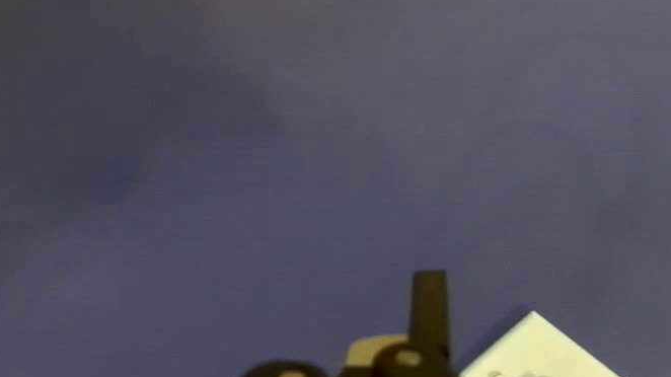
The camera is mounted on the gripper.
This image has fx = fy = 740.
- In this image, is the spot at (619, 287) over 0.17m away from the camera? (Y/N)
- Y.
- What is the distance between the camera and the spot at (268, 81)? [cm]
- Around 54.4cm.
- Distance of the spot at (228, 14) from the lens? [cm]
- Around 62.5cm.
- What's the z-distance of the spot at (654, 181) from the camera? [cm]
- Around 40.2cm.
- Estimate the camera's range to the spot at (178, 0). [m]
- Around 0.657m.
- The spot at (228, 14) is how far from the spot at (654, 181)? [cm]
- Around 37.1cm.
